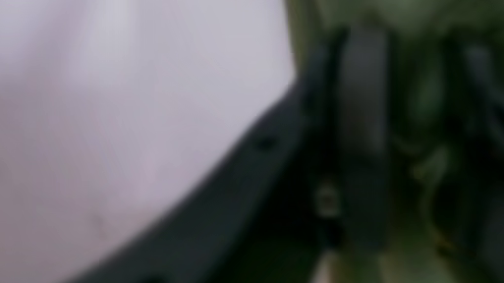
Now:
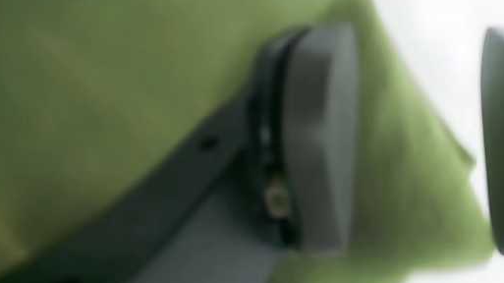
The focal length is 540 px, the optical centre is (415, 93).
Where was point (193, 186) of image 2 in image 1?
on the gripper
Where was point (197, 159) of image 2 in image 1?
on the gripper
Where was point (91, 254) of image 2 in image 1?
on the gripper
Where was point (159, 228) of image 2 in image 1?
on the gripper
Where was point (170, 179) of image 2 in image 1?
on the gripper
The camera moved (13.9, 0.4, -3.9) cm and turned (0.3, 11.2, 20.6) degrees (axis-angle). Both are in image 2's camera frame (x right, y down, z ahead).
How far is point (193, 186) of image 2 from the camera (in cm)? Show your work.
In image 1: it moves with the camera, so can't triangulate
Depth by eye ≈ 7.3 cm
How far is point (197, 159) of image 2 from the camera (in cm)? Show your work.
In image 1: it moves with the camera, so can't triangulate
Depth by eye ≈ 7.9 cm
